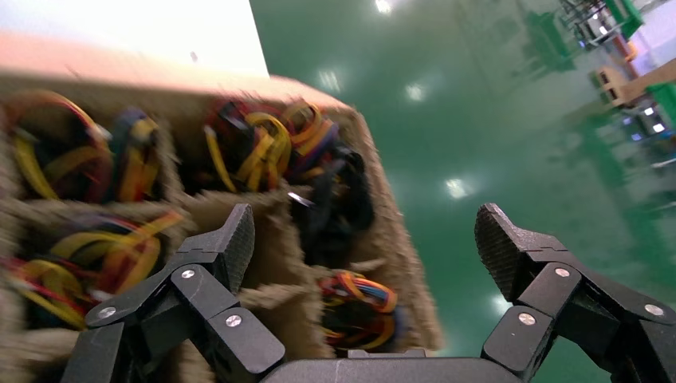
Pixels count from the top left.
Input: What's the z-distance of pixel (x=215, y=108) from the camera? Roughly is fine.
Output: About 32cm.
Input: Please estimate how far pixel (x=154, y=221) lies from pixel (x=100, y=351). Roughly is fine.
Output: About 20cm.
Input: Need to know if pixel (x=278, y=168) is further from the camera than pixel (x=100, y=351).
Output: Yes.
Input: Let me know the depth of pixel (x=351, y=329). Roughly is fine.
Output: About 34cm.
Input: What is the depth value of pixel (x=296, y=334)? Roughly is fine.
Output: About 30cm.
